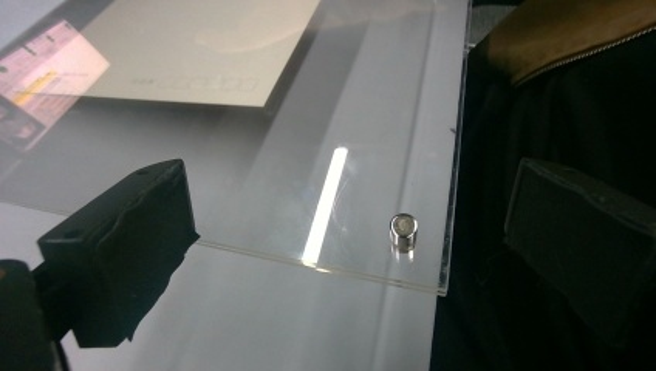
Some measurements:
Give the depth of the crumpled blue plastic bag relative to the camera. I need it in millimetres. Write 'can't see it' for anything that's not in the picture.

can't see it

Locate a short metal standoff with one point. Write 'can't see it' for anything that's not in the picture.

(403, 232)

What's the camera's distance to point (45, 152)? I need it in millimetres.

Roughly 195mm.

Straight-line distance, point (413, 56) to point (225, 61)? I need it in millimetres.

Roughly 130mm.

